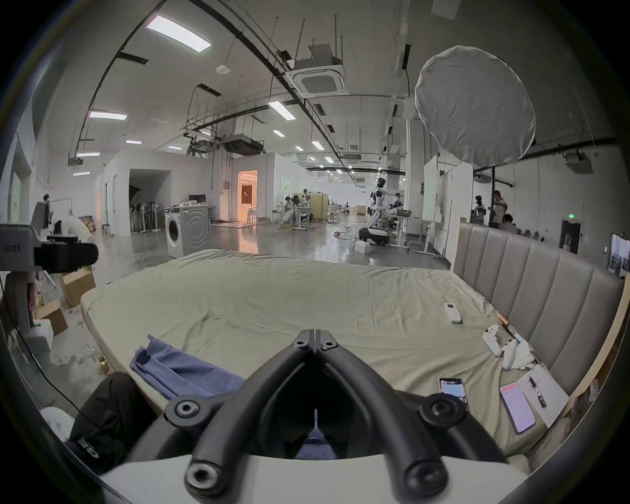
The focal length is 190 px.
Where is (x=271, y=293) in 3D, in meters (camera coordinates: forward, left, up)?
(0.766, 0.185, -0.175)

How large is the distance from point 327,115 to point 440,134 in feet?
24.627

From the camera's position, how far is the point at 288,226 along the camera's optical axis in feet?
20.814

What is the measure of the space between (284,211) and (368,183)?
3.600m

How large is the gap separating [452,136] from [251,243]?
12.813 feet

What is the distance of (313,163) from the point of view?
7.559 metres

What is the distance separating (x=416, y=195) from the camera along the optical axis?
5145mm

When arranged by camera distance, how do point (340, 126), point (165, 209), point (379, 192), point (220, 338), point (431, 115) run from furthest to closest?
1. point (340, 126)
2. point (379, 192)
3. point (165, 209)
4. point (431, 115)
5. point (220, 338)

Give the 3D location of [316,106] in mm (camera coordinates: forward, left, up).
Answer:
(6011, -41, 5847)

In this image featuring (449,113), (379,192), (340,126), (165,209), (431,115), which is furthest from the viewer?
(340,126)

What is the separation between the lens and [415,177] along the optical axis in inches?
199.95

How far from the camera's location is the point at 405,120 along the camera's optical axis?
5.220 m

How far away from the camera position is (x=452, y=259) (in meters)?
1.036

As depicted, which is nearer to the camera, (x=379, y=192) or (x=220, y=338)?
(x=220, y=338)

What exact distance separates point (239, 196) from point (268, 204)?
145.0 centimetres

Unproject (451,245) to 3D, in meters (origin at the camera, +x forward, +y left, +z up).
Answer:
(2.714, -2.396, 0.118)

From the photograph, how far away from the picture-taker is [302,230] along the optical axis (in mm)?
5883

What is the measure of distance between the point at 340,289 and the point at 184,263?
1.026 meters

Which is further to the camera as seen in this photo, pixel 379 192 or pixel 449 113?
pixel 379 192

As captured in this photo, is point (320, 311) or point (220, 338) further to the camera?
point (320, 311)

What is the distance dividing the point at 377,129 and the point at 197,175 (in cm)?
802.5

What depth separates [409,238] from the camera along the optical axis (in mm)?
5072

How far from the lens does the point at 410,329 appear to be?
1.727ft
